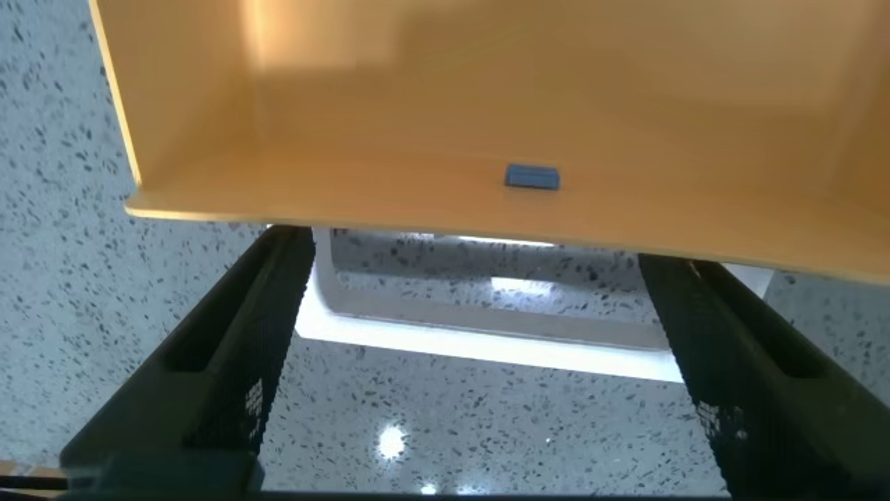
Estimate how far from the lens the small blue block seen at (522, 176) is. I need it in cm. About 12.2 centimetres.
